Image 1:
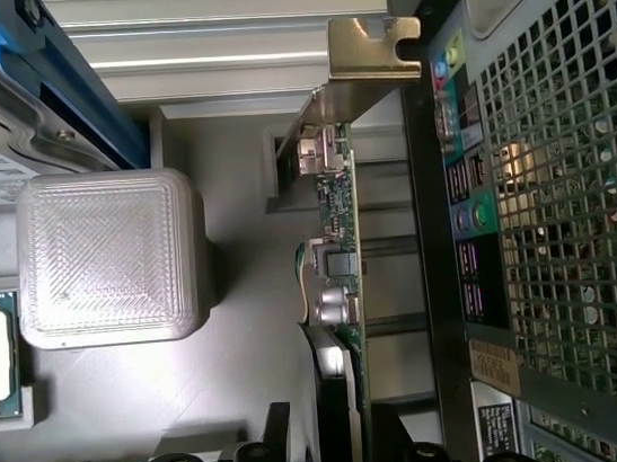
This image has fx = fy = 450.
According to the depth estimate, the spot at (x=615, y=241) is 11.5 cm from the camera.
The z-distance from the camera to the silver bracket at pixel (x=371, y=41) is 8.9 cm.
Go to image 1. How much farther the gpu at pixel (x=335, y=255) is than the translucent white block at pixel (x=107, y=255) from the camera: 6.9 cm.
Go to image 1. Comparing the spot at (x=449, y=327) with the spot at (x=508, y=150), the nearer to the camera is the spot at (x=508, y=150).
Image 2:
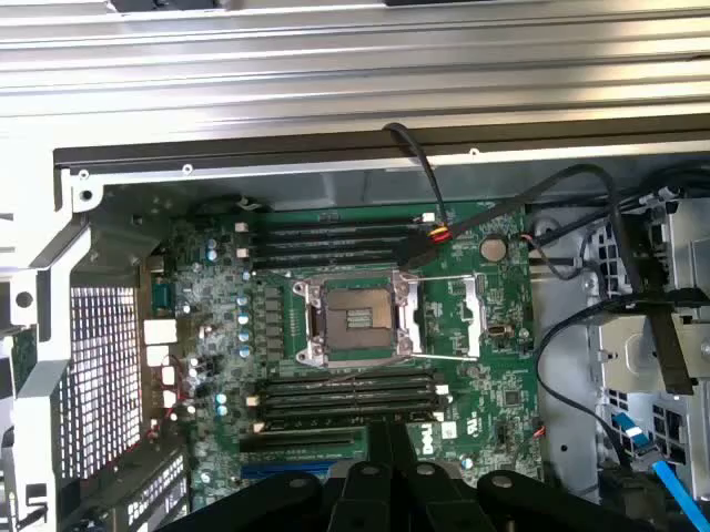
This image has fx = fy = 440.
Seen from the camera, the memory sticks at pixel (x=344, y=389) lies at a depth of 34.8 cm.
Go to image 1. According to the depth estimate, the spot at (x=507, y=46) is 15.5 cm from the camera.
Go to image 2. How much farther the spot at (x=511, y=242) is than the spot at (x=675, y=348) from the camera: 9.6 cm.
